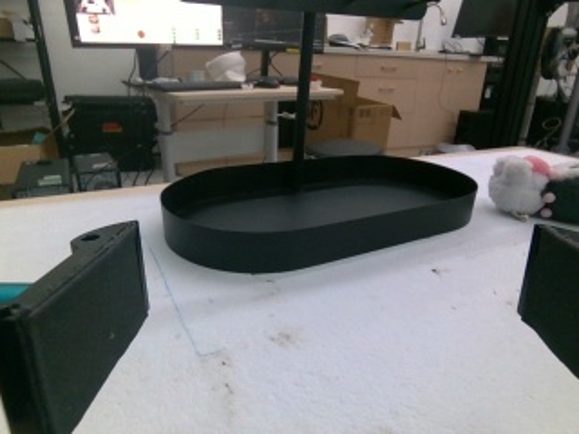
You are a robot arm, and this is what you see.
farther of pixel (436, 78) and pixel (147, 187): pixel (436, 78)
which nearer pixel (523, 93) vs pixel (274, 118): pixel (523, 93)
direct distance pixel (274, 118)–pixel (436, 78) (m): 1.84
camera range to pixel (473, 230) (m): 0.34
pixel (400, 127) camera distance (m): 3.22
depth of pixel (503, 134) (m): 1.42
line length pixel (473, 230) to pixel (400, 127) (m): 3.08
